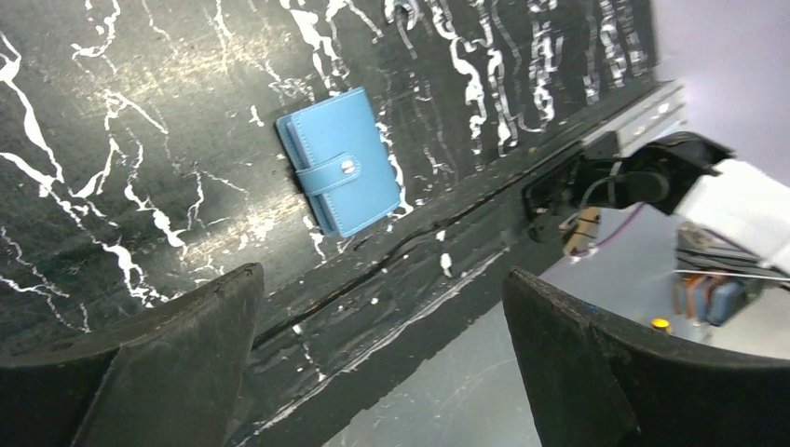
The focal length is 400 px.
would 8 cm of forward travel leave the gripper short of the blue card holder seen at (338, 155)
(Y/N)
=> Y
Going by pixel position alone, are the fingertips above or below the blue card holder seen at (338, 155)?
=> below
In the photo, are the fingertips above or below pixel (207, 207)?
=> below
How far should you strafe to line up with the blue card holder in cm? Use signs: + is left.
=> 3.6
